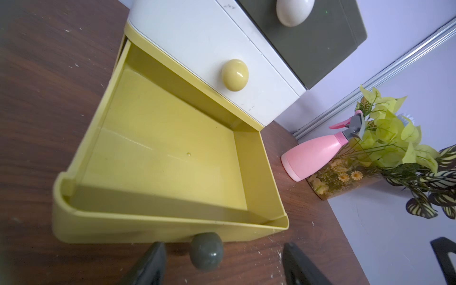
The lateral correction needed for the cream drawer seen at <192, 29> is to the left.
I need to move sideways to line up with the white knob seen at <293, 10>, and the move is 5.2 centimeters right.
The along-axis distance from the fingertips to the white knob seen at <293, 10> works out to 9.9 centimeters.
The cream drawer seen at <192, 29> lies ahead of the gripper tips, along the gripper axis, by 11.6 centimeters.
